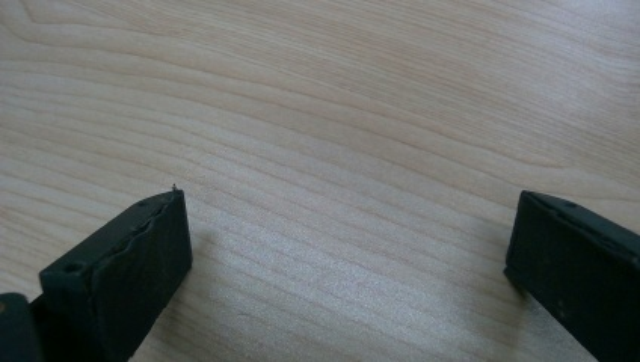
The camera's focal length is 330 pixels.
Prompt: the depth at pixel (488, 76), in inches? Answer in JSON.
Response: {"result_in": 5.0}

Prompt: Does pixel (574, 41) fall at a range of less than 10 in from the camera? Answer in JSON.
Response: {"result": true}

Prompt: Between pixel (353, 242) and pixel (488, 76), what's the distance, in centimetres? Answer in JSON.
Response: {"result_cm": 8.6}

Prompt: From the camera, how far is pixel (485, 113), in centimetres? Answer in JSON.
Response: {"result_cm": 12.0}

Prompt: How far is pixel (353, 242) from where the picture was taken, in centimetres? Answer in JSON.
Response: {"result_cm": 10.0}

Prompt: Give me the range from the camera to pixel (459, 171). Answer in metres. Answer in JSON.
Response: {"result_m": 0.110}

